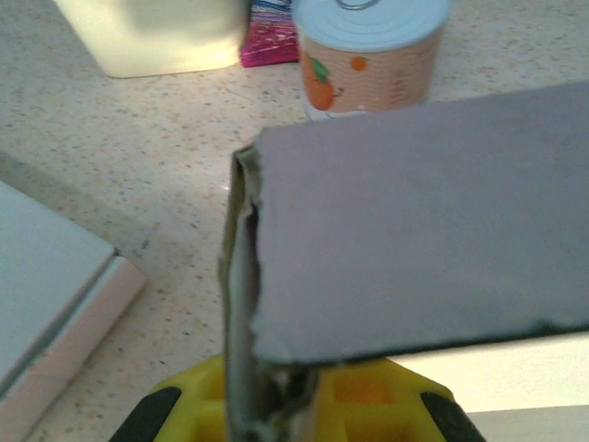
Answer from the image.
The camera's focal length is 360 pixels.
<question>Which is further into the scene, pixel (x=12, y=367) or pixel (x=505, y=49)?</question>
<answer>pixel (x=505, y=49)</answer>
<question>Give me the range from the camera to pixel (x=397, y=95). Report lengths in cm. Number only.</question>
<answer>17.7</answer>
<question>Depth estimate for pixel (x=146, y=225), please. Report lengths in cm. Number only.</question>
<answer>19.5</answer>
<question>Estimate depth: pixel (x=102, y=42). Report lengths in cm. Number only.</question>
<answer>24.2</answer>
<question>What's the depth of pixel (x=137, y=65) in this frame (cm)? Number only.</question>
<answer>25.6</answer>
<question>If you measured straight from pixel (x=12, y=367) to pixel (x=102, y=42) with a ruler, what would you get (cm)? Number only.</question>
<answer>20.9</answer>
